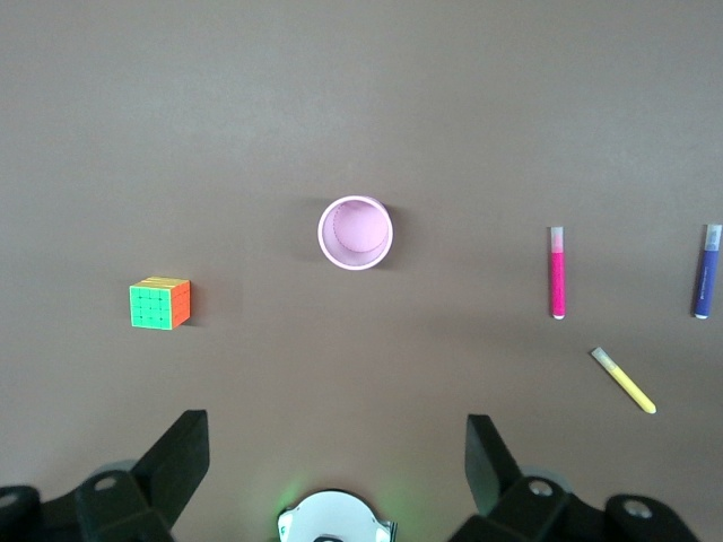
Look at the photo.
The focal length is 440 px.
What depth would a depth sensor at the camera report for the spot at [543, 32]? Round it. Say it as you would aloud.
Twenty-two inches
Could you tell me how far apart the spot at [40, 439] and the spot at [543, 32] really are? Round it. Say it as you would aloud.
Thirty-nine inches
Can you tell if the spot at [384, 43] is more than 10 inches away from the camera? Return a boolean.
True
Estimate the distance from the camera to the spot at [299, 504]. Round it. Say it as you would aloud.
Twenty-eight inches
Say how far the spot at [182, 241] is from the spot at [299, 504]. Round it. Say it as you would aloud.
Eighteen inches
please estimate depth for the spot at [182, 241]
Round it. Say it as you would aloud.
Twenty-five inches
